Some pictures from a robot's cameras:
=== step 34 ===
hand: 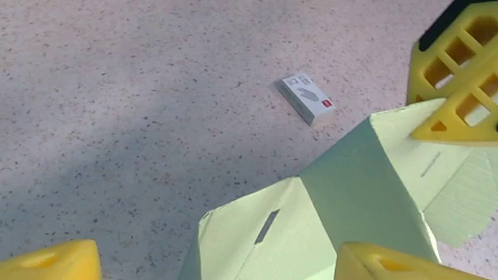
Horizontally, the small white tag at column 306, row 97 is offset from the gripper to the right.
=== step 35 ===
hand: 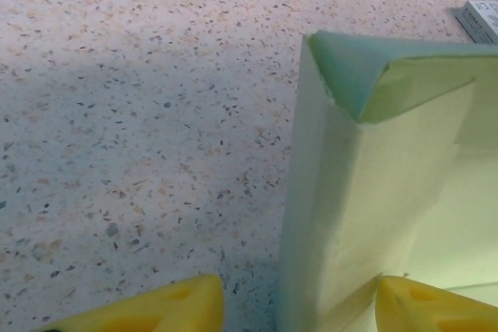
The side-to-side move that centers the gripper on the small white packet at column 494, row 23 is 139 mm right.
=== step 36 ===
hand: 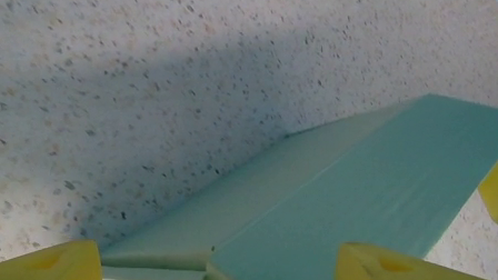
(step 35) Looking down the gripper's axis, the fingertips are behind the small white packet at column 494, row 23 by 214 mm.
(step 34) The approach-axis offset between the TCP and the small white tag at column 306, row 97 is 329 mm.
